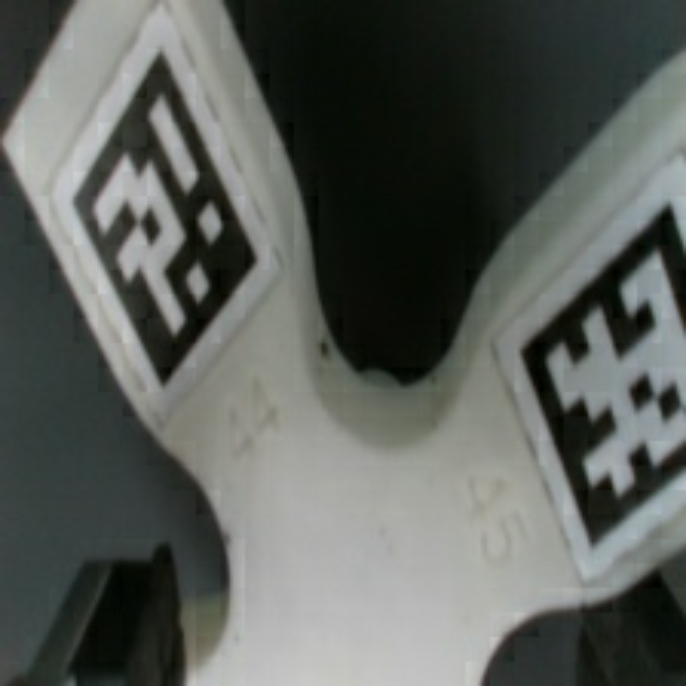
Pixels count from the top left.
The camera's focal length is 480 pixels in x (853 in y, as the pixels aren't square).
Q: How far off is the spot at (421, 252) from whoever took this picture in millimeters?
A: 101
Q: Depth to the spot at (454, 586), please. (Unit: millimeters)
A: 77
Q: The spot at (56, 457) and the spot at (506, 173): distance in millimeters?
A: 112
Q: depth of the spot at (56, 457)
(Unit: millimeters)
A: 120
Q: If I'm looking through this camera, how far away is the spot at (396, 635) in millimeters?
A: 80
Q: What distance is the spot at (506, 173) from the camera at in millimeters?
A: 97
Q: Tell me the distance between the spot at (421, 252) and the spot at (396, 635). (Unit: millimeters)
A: 44
